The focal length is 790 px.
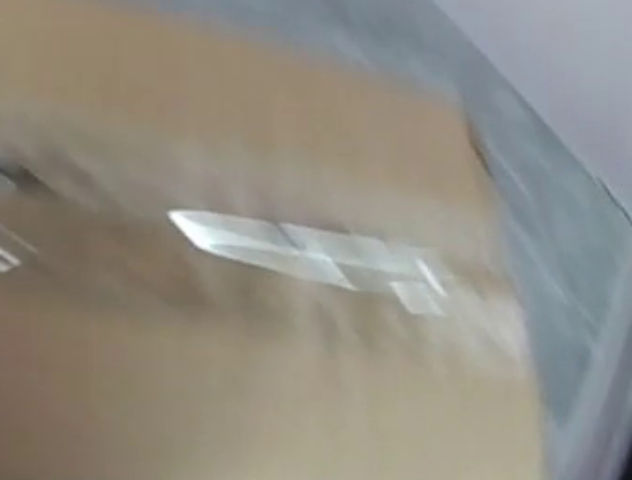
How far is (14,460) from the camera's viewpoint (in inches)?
5.81

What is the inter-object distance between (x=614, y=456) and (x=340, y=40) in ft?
1.092

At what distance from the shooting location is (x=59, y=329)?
16.5 cm

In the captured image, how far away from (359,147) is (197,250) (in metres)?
0.066

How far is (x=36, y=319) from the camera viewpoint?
0.163m

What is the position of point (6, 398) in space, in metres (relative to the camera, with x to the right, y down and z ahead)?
(-0.063, 0.033, 0.152)

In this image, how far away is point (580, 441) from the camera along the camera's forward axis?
483 mm

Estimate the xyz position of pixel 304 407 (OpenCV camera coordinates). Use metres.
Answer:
(-0.002, 0.040, 0.187)

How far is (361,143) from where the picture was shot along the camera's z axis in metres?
0.234

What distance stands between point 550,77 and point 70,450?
0.593m

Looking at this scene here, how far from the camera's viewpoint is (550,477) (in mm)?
461

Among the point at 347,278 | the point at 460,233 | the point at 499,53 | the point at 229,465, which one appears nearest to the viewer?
the point at 229,465

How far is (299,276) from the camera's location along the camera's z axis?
20.3 cm

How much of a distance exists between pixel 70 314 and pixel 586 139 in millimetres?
595

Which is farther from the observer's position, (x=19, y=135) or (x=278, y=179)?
(x=278, y=179)

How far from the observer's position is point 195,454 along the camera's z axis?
0.552 feet

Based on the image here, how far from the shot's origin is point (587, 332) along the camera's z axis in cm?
52.2

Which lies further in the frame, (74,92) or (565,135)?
(565,135)

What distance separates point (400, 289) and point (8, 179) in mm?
108

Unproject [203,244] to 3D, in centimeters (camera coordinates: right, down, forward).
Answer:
(-2.7, 0.1, 19.2)

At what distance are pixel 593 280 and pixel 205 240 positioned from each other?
426 millimetres

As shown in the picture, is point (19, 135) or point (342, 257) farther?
point (342, 257)

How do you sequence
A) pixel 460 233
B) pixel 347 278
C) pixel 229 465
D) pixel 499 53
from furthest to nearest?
pixel 499 53
pixel 460 233
pixel 347 278
pixel 229 465
